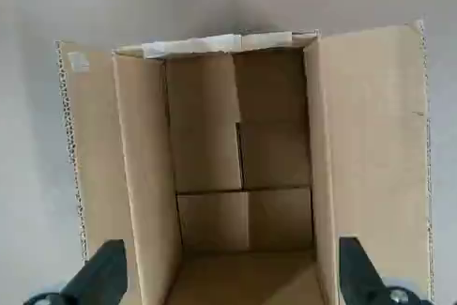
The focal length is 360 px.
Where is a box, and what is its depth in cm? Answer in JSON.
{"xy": [228, 154], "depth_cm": 60.4}
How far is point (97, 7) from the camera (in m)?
0.591
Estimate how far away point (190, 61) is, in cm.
58.7
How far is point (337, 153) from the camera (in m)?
0.386
